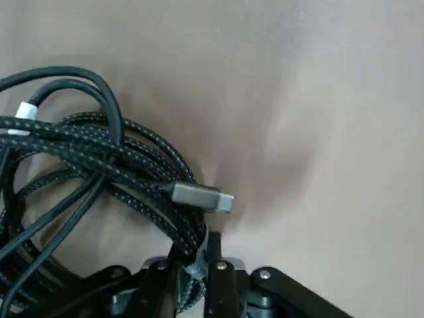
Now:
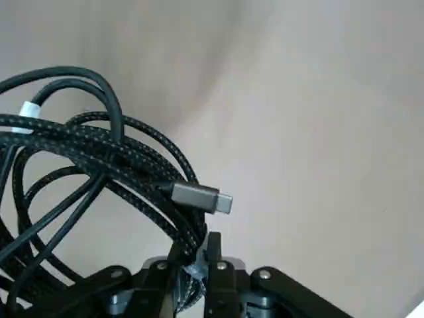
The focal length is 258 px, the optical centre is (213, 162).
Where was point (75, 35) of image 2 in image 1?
out of view
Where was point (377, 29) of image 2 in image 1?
out of view
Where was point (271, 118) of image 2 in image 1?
[341, 239]
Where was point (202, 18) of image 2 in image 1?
[179, 39]
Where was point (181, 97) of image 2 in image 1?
hidden
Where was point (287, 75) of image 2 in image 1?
[375, 150]
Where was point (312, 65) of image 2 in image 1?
out of view
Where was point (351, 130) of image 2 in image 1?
out of view
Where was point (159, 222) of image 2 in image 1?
on the gripper
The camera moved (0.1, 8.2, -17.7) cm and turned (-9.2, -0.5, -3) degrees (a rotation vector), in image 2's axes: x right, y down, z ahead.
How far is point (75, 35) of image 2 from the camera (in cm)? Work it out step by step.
In image 1: out of view, so can't triangulate
Estimated depth ≈ 30.6 cm
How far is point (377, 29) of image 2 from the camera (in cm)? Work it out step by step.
In image 1: out of view, so can't triangulate
Estimated depth ≈ 29.3 cm
